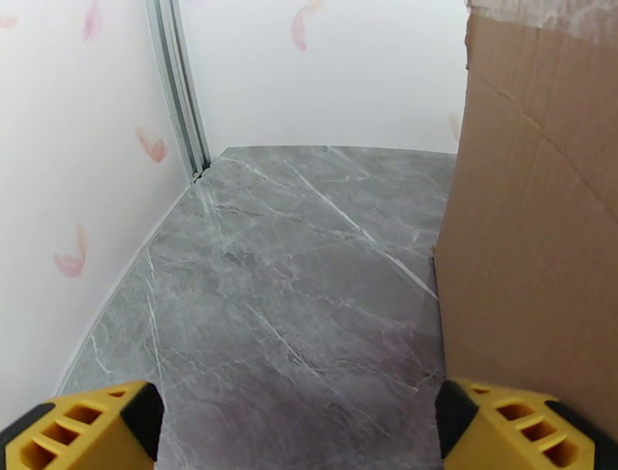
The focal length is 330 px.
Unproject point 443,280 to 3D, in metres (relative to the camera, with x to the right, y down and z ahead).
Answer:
(0.106, 0.029, 0.227)

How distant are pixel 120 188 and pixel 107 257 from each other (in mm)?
85

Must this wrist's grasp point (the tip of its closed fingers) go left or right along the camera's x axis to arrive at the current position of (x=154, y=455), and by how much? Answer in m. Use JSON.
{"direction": "left", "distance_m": 0.050}

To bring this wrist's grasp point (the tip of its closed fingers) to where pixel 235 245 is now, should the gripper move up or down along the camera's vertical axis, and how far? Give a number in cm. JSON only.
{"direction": "up", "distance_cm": 4.5}

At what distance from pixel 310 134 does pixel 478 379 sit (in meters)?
0.39

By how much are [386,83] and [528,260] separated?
1.141 feet

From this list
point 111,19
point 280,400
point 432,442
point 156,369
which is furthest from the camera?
point 111,19

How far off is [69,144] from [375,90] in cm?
37.5

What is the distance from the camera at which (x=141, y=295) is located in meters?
0.27

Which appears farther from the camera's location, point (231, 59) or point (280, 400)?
point (231, 59)

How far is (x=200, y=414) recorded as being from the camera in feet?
0.60

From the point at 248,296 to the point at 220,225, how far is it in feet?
0.35

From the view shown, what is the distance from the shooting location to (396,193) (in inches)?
13.84

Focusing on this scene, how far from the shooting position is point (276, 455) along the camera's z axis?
161 millimetres

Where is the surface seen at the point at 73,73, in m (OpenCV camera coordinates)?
(-0.242, -0.179, 0.237)

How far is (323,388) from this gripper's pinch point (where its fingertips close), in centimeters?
11.5

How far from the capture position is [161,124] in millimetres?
407

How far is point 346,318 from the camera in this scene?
23.5 centimetres

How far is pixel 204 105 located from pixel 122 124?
0.15 meters

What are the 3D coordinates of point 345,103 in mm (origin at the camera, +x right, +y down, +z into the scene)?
(60, -186, 410)

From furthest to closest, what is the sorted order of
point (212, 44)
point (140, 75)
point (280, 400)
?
point (212, 44) → point (140, 75) → point (280, 400)

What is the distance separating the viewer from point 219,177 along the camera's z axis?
41.3cm

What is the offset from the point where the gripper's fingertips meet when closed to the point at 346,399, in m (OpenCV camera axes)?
(0.026, 0.051, 0.097)

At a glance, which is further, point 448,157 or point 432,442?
point 448,157

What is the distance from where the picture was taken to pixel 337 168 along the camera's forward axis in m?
0.40

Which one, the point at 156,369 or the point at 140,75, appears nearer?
the point at 156,369

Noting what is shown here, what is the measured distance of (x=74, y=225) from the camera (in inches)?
10.93
